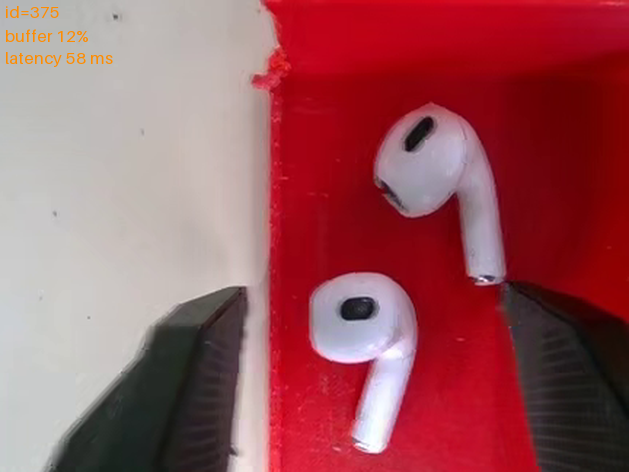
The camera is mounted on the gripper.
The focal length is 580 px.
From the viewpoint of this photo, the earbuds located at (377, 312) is one hundred millimetres away.
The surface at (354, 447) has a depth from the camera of one hundred ten millimetres.
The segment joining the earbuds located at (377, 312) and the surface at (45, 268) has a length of sixty-seven millimetres.
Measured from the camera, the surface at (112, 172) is one hundred sixteen millimetres away.
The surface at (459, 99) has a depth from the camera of one hundred eight millimetres.
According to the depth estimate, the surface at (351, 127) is one hundred nine millimetres from the camera.
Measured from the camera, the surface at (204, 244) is one hundred thirteen millimetres away.
